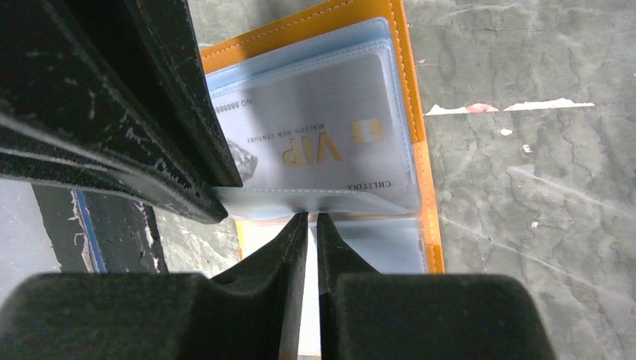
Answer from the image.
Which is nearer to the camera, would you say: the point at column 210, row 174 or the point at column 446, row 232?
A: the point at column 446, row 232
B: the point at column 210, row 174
B
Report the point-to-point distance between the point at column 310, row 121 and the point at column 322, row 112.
0.7 centimeters
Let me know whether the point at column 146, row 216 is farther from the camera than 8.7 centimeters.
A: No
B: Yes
B
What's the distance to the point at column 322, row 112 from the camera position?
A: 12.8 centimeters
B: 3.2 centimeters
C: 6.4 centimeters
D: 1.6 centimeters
A
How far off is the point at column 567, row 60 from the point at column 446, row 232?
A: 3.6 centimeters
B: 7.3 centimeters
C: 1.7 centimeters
B
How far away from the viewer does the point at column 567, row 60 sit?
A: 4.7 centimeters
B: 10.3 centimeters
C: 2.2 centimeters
B
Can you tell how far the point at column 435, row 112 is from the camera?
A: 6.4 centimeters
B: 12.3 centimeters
B
